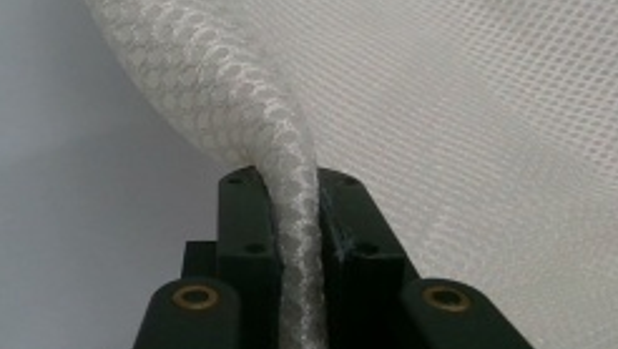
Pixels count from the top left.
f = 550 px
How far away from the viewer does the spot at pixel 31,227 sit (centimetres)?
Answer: Approximately 14.6 centimeters.
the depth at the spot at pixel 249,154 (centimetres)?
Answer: Close to 11.4 centimeters.
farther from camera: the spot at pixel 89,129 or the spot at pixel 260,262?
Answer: Farther: the spot at pixel 89,129
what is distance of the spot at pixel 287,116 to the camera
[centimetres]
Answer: Looks like 10.8 centimeters.
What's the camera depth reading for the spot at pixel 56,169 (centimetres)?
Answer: It's roughly 15.5 centimeters from the lens.
